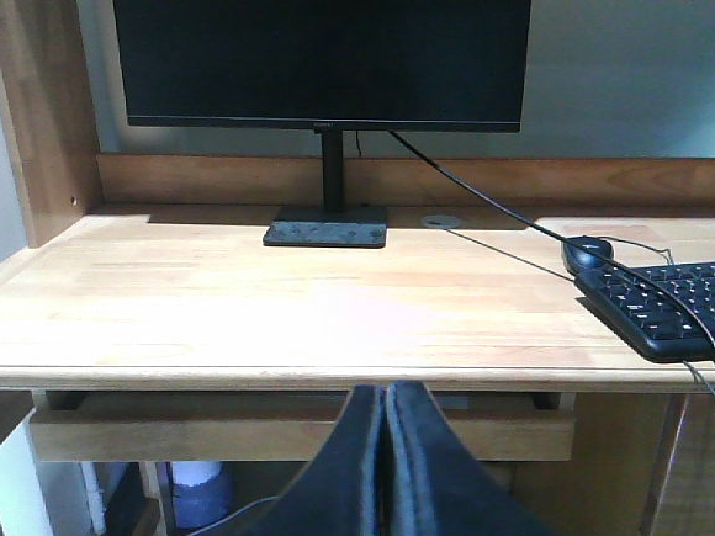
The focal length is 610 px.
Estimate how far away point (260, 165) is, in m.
1.02
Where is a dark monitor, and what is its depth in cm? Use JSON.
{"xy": [321, 62], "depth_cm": 81.2}
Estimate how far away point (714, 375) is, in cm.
57.0
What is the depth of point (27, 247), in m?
0.83
